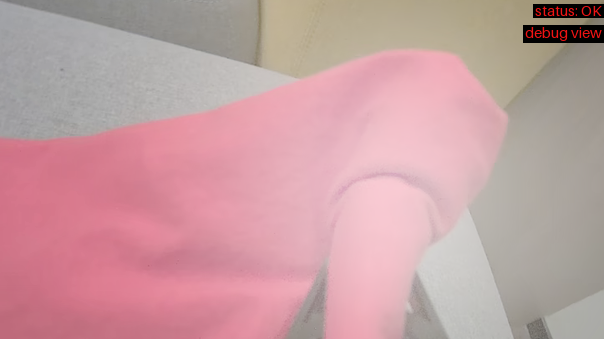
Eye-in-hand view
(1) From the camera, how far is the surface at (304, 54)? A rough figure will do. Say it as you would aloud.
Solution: forty-five centimetres
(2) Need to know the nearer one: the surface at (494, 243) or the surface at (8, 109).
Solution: the surface at (8, 109)
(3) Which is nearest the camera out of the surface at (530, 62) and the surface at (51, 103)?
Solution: the surface at (51, 103)
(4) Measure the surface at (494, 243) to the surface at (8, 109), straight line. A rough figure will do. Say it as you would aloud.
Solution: forty-nine centimetres
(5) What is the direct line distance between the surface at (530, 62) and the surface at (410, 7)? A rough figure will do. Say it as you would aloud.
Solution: sixteen centimetres
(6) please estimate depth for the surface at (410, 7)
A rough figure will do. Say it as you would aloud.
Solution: thirty-nine centimetres
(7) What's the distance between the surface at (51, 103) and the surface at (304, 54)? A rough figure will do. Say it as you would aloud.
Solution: twenty-five centimetres
